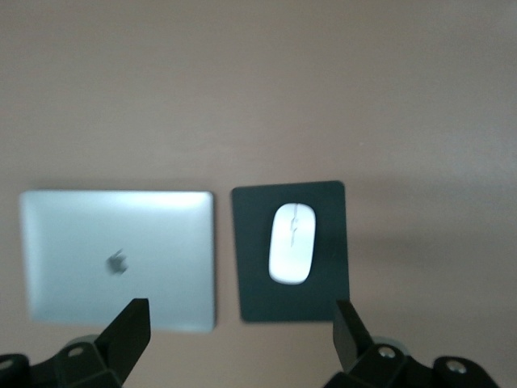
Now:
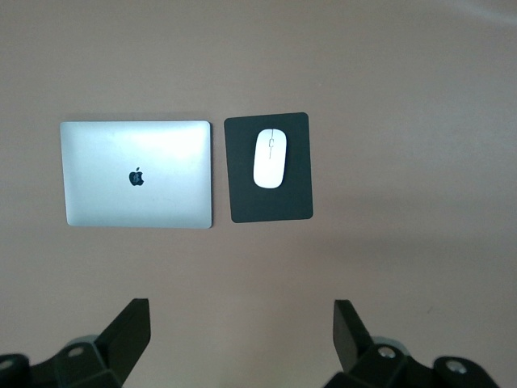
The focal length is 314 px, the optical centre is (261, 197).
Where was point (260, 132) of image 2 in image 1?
[279, 208]
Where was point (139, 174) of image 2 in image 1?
[120, 259]
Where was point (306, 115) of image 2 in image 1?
[342, 184]
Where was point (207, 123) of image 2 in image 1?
[208, 194]
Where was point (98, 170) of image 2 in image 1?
[68, 253]
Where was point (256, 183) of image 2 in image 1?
[274, 275]
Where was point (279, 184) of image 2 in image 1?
[304, 278]
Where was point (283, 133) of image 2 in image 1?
[310, 210]
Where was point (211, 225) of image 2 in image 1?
[213, 327]
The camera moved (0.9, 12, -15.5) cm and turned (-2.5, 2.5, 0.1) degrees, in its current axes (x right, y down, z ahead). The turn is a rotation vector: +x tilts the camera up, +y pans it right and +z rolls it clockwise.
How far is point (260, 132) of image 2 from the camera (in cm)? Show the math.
In image 1: (279, 208)
Lens distortion: small
With the camera's turn undone = (279, 208) rotated by (2.5, -2.5, -0.1) degrees = (265, 194)
Parallax in y = 194 - 132 = 62 px
Pixels from centre = 194 - 197 = -3 px
Depth = (focal length × move down - pixels from centre × move ahead) / parallax = (314 × 12 - (-3) × (-15.5)) / 62 = (3768 - 46.5) / 62 = 3721.5 / 62 = 60.0 cm
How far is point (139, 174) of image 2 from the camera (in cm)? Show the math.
In image 1: (120, 259)
Lens distortion: small
With the camera's turn undone = (120, 259) rotated by (2.5, -2.5, -0.1) degrees = (104, 246)
Parallax in y = 246 - 174 = 72 px
Pixels from centre = 246 - 197 = 49 px
Depth = (focal length × move down - pixels from centre × move ahead) / parallax = (314 × 12 - 49 × (-15.5)) / 72 = (3768 - (-759.5)) / 72 = 4527.5 / 72 = 62.9 cm
